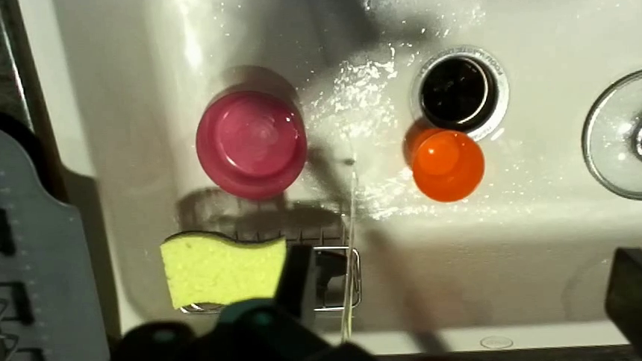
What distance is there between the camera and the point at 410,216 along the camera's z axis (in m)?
0.665

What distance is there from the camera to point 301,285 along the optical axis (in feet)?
0.432

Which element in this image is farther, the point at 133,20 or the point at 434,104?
the point at 434,104

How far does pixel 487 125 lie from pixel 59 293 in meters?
0.472

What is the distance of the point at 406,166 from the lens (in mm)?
653

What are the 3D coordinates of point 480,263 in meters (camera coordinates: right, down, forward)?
(0.187, 0.098, 0.627)

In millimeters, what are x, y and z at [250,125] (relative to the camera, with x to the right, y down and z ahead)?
(-78, -60, 619)

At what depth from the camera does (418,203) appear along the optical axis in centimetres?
66.1

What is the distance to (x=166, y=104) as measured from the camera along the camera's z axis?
60.1cm

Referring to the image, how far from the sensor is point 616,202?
2.117 ft

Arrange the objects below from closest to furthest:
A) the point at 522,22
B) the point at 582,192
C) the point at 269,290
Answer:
the point at 269,290
the point at 522,22
the point at 582,192

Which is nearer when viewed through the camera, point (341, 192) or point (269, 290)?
point (269, 290)

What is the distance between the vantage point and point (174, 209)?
62.4cm

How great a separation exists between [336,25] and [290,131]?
0.126 m

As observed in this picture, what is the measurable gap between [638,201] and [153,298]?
56.4 cm

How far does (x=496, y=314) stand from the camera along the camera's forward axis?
0.526 m

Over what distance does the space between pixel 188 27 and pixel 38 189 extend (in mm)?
256

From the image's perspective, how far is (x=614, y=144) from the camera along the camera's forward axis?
62.2 centimetres

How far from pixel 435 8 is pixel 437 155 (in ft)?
0.526

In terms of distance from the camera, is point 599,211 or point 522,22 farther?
point 599,211

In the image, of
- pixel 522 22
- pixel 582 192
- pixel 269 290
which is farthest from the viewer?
pixel 582 192

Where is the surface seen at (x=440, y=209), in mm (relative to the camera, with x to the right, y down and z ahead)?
(147, 35, 660)

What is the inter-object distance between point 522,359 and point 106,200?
40.2 centimetres
